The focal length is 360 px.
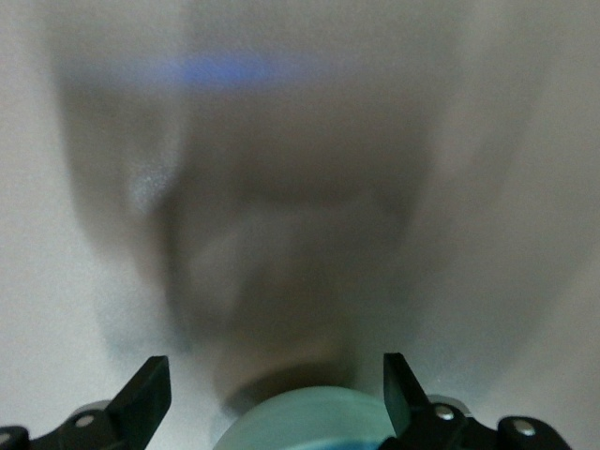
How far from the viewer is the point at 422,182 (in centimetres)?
13.7

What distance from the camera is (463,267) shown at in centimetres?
16.4

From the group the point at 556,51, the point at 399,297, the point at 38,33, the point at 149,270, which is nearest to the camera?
the point at 38,33

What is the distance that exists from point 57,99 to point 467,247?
0.160 m

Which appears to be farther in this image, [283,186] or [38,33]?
[283,186]

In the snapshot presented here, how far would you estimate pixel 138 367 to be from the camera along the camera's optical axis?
173mm

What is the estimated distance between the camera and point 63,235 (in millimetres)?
129

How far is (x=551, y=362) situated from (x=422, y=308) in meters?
0.106

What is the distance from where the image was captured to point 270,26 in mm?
102

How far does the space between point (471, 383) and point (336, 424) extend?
10.9cm

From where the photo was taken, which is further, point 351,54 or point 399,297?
point 399,297

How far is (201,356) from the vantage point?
17.4cm

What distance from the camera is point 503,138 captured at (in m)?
0.132

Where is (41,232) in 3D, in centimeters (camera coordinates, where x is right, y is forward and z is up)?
(-9.3, 12.8, -0.2)

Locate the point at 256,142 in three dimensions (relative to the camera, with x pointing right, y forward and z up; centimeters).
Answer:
(-1.5, 12.0, 2.8)

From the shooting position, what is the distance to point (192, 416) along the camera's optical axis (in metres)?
0.200

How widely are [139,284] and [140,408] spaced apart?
4.7 cm
